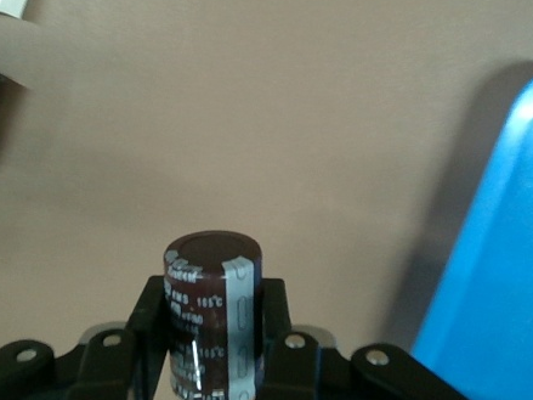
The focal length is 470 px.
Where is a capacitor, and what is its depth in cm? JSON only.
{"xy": [210, 319], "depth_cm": 13.0}
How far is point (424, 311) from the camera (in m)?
0.304
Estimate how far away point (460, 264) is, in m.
0.266
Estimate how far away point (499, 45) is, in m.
0.278
